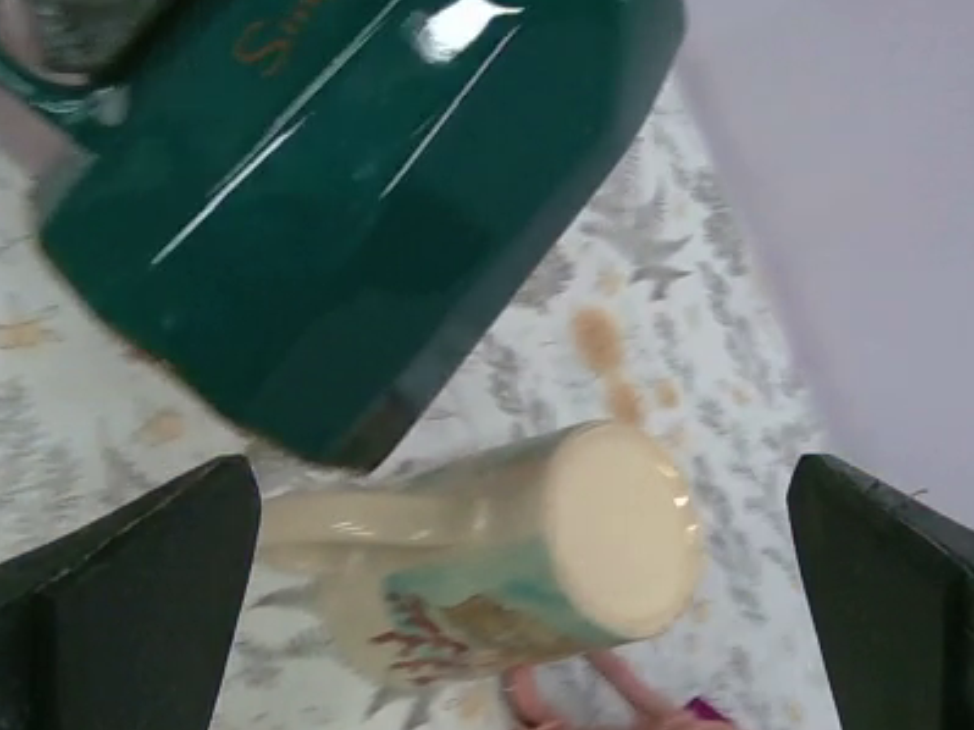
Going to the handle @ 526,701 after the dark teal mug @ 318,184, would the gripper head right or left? Right.
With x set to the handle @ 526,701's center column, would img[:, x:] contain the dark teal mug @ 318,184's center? No.
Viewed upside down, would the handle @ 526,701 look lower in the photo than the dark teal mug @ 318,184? No.
